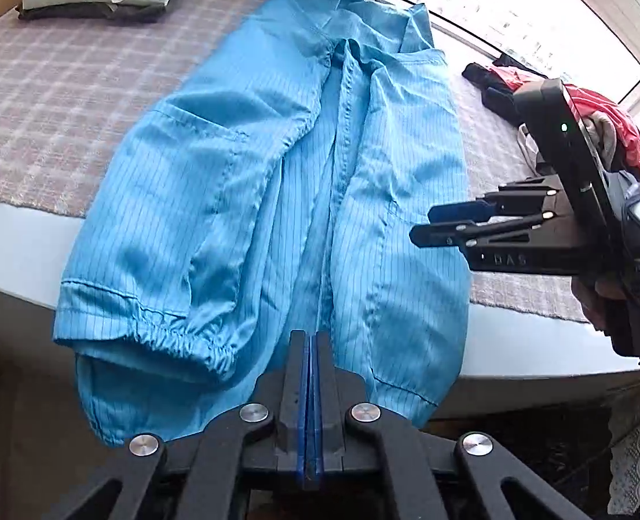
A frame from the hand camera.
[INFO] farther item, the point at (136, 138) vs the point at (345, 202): point at (345, 202)
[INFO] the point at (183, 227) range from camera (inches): 9.0
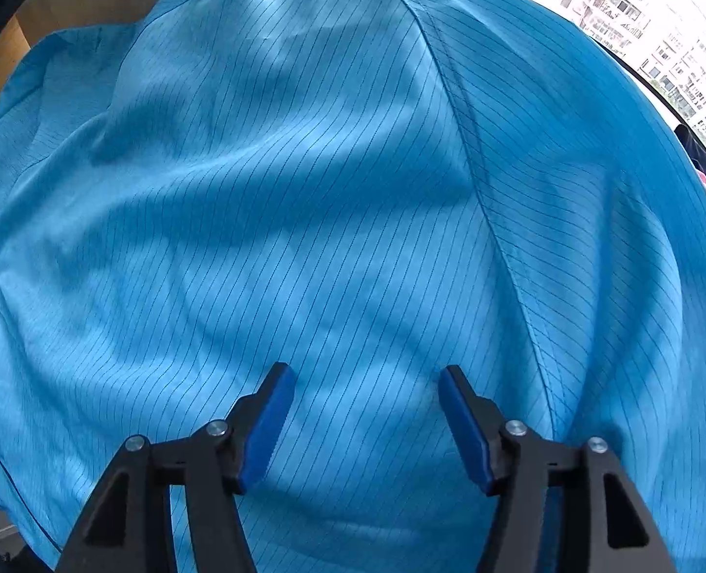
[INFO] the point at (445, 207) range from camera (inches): 4.5
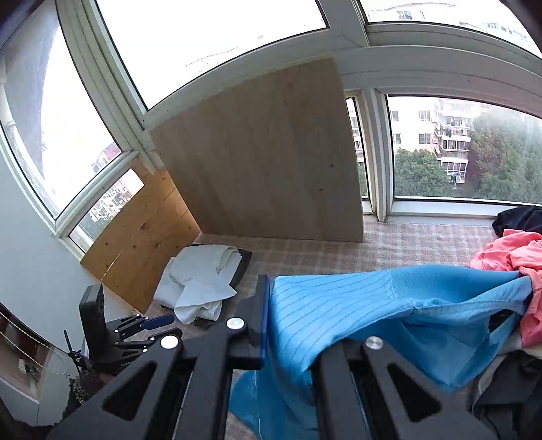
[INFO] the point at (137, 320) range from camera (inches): 9.2
